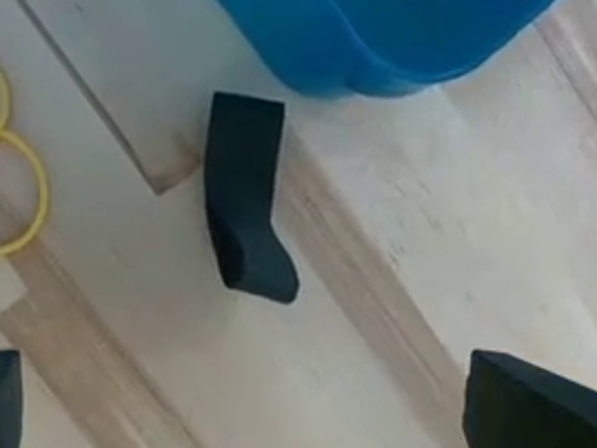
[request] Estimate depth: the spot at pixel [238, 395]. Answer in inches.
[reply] About 8.1 in from the camera.
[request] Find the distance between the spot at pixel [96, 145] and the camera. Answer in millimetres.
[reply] 197 mm.
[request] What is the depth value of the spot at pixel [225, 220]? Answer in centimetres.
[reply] Depth: 18.8 cm.
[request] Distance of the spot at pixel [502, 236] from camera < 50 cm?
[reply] yes
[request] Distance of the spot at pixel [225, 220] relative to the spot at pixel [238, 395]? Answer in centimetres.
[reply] Approximately 5.4 cm.
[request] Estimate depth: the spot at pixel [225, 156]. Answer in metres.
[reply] The camera is 0.197 m from the spot at pixel [225, 156].
